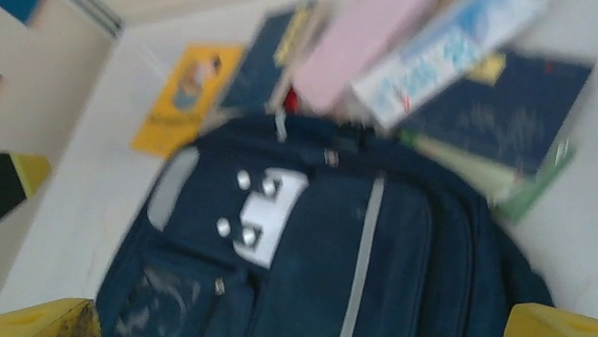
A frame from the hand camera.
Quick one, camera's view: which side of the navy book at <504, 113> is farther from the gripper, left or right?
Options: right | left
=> right
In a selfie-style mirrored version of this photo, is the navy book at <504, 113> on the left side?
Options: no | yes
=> yes
